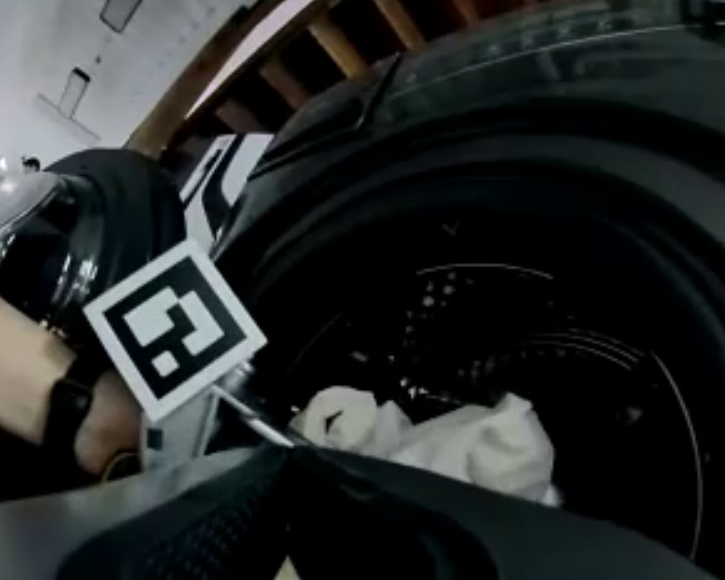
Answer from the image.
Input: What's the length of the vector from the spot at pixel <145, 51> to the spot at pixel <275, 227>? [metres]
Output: approx. 3.394m
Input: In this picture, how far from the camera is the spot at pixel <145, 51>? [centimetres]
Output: approx. 248.8cm
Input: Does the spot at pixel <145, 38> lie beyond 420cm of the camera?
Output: no
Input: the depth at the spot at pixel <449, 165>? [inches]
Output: approx. 9.3in
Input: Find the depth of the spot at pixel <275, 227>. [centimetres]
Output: approx. 33.4cm
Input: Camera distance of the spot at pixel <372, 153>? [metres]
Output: approx. 0.284m
